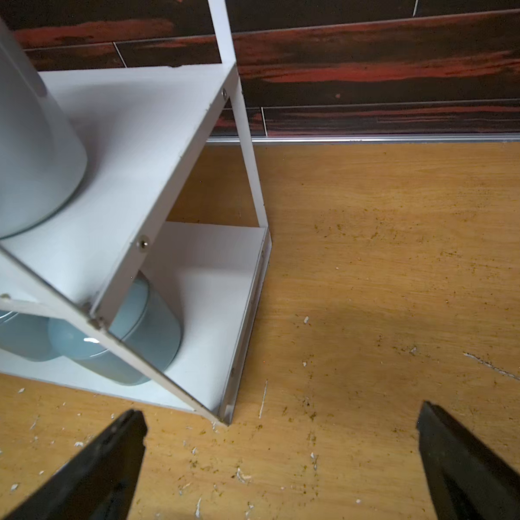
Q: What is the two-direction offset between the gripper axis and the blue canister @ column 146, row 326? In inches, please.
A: Left by 4.0 inches, down by 2.2 inches.
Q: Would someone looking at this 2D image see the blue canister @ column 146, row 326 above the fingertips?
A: Yes.
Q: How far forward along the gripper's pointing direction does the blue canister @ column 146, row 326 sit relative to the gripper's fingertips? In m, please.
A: 0.115 metres.
